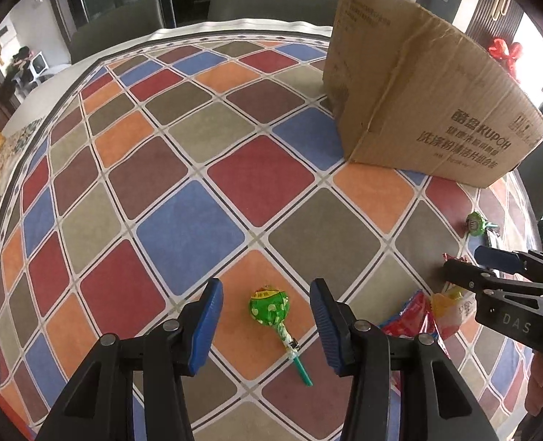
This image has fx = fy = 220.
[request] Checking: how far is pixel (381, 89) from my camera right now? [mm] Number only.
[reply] 113
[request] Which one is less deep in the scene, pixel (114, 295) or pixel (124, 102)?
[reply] pixel (114, 295)
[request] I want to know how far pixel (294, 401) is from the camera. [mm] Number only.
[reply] 113
